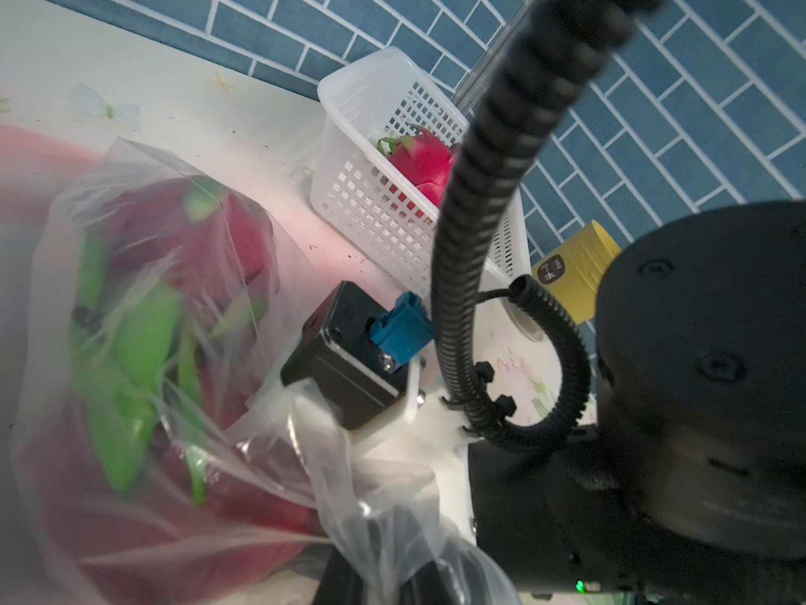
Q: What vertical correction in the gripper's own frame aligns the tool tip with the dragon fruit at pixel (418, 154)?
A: Up: 7.5 cm.
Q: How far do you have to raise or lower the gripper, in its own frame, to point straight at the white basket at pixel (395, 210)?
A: Up: 3.4 cm.
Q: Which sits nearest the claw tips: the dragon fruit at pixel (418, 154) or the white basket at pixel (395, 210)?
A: The white basket.
